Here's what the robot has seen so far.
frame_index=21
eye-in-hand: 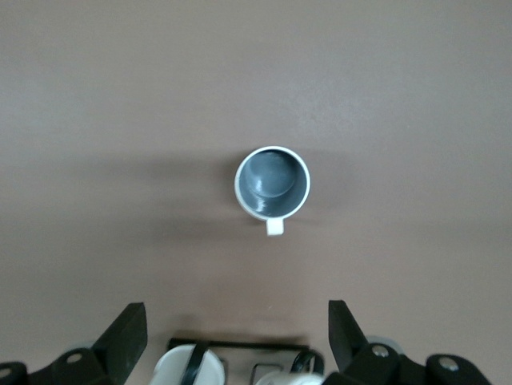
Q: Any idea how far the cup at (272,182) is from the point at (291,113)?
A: 95 millimeters
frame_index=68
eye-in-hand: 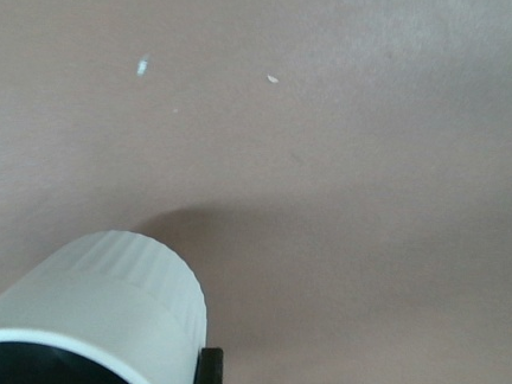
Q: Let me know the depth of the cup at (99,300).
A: 122 millimeters
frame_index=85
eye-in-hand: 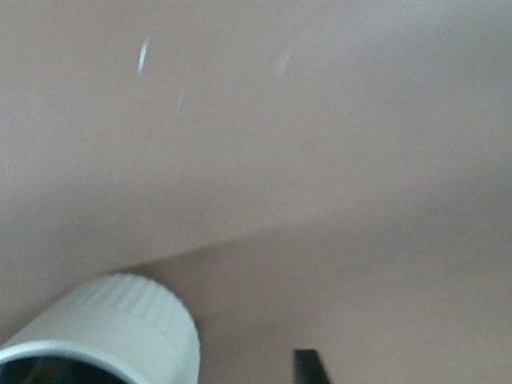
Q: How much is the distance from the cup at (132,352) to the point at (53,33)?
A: 143 millimeters
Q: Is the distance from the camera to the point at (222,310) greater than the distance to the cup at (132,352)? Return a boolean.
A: True
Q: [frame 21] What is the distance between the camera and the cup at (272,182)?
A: 426 millimeters
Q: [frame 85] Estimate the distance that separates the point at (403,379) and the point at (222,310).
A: 94 millimeters
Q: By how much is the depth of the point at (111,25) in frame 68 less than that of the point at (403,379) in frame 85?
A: 35 millimeters
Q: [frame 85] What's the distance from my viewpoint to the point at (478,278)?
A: 239 millimeters
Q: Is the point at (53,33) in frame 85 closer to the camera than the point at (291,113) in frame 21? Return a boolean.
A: True
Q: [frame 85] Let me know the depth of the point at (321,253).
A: 235 millimeters
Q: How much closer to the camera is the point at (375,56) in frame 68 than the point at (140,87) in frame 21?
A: 196 millimeters
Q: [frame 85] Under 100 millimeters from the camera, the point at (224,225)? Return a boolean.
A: False
